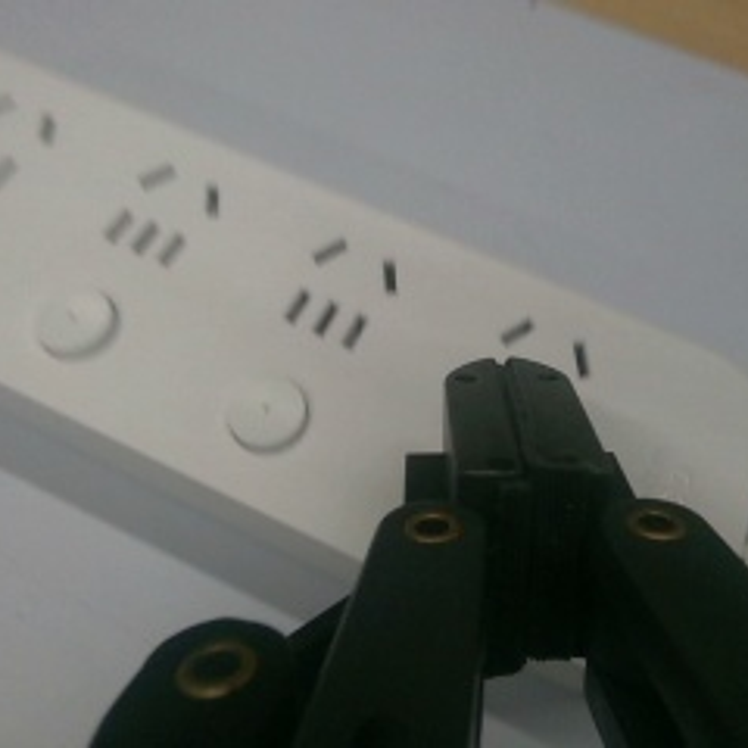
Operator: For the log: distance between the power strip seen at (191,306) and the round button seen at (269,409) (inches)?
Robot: 1 in.
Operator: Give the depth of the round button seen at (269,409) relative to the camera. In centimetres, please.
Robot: 12 cm.
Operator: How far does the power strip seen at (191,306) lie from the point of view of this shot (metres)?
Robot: 0.13 m.
